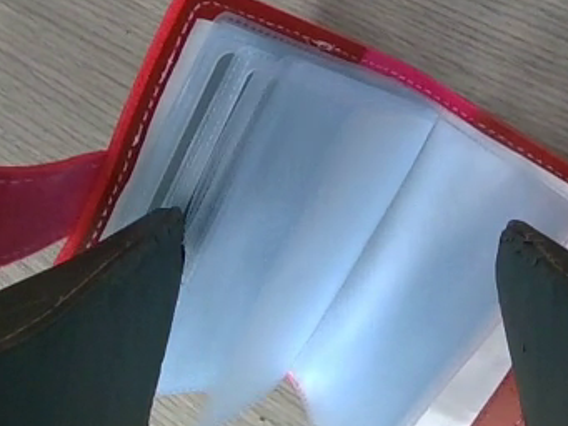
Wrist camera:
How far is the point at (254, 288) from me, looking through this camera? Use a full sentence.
The estimated depth of the point at (254, 288) from the camera is 16.7 centimetres.
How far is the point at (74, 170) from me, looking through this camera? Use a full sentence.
The estimated depth of the point at (74, 170) from the camera is 13.2 centimetres.
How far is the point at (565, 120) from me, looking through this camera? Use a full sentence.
The estimated depth of the point at (565, 120) from the camera is 16.5 centimetres.
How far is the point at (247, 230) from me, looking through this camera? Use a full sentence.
The estimated depth of the point at (247, 230) from the camera is 15.7 centimetres.
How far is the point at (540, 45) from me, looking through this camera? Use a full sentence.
The estimated depth of the point at (540, 45) from the camera is 16.5 centimetres.
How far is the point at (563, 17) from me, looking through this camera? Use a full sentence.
The estimated depth of the point at (563, 17) from the camera is 16.1 centimetres.
